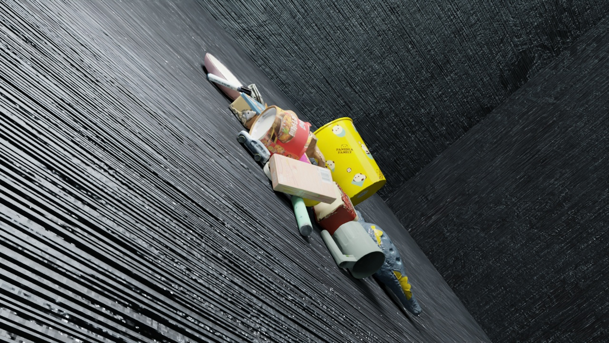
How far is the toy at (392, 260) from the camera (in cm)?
117.3
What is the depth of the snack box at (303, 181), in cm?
97.2
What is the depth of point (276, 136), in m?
1.027
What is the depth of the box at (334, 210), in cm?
108.8
